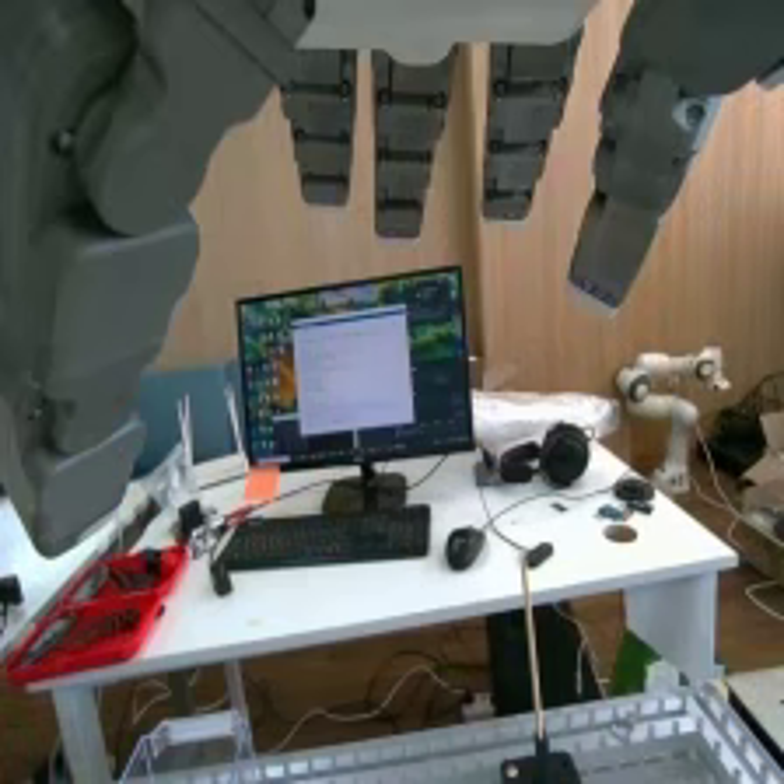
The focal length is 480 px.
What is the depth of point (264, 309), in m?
1.145
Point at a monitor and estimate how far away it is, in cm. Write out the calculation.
Pixel: (355, 376)
Endpoints: (247, 403), (467, 382)
Apparent span = sqrt((467 - 247)**2 + (403 - 382)**2) = 221 px
Real span ~ 52.5 cm
Distance = focal length * real span / apparent span = 480 * 52.5 / 221 = 114.0 cm
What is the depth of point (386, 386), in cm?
112.0
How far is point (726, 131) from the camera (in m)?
2.637
